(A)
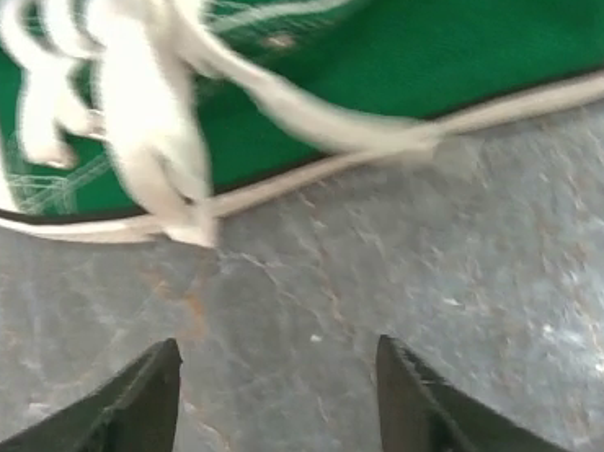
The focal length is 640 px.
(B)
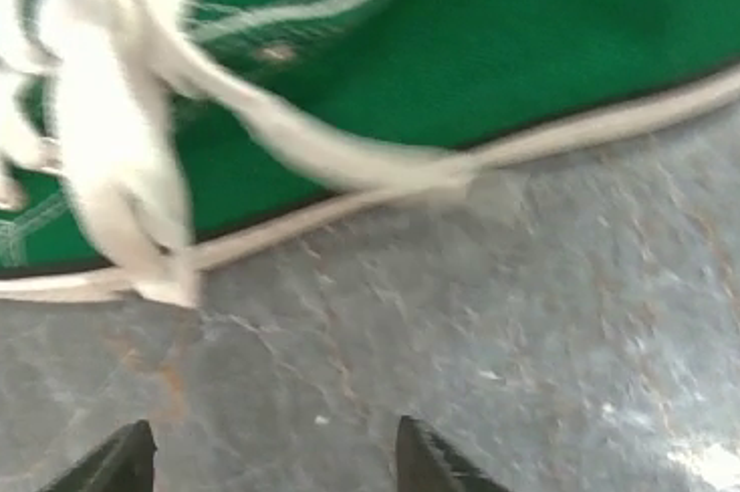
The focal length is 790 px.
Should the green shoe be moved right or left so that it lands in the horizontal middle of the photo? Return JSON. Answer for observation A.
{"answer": "right"}
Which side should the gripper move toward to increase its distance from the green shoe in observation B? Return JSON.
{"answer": "right"}
